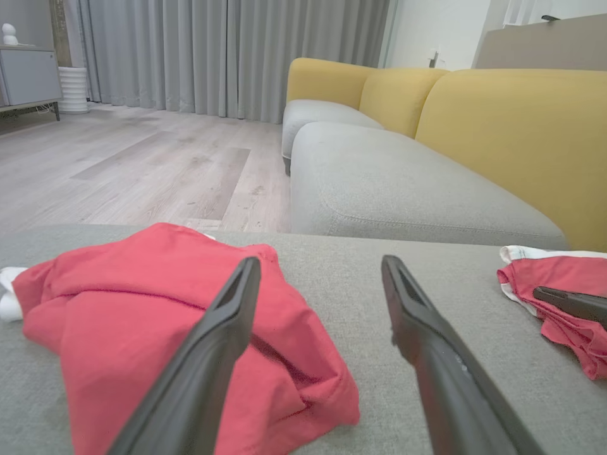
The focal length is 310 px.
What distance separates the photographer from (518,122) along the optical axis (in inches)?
34.23

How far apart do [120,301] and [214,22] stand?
11.775 ft

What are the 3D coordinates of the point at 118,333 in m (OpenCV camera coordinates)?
(-0.082, 0.047, 0.138)

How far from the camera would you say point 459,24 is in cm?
175.3

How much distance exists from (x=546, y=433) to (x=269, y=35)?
3.598m

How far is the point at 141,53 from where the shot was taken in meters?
3.099

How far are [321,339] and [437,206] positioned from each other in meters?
0.519

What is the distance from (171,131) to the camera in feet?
8.030

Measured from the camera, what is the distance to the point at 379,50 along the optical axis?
322.3 cm

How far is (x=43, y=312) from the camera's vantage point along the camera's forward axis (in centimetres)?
15.7

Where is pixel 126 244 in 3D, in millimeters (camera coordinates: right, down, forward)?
(-116, 11, 208)

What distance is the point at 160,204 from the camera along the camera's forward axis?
127.2cm

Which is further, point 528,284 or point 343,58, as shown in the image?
point 343,58

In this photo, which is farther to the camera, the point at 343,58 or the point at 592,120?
the point at 343,58

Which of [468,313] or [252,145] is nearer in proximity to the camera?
[468,313]

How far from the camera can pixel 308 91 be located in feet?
8.572

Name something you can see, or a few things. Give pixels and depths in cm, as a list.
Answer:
- crumpled garment (122, 303): 15.3 cm

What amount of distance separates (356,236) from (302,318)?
0.405 metres
